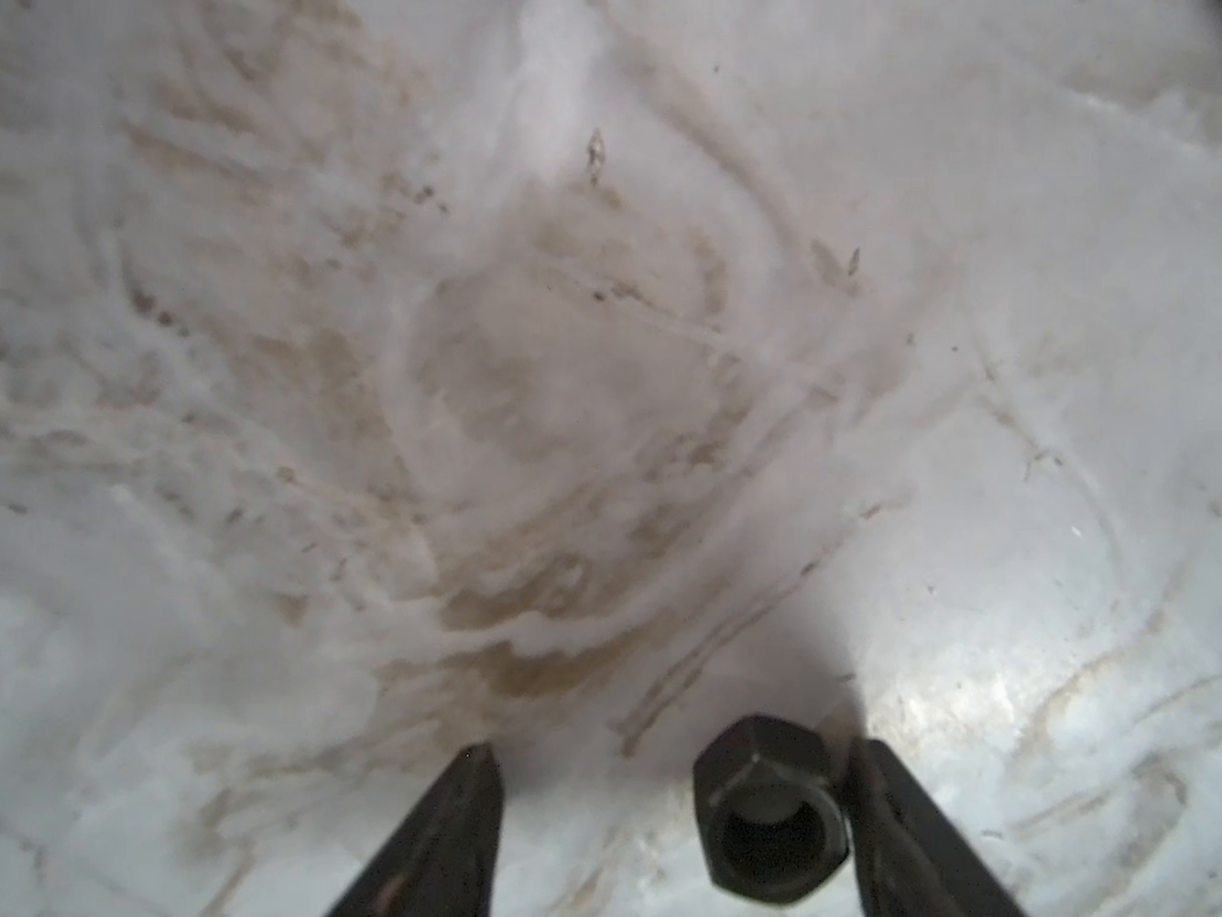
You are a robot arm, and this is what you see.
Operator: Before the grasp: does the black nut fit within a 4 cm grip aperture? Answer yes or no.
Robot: yes
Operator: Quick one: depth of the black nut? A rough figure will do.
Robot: 9 cm
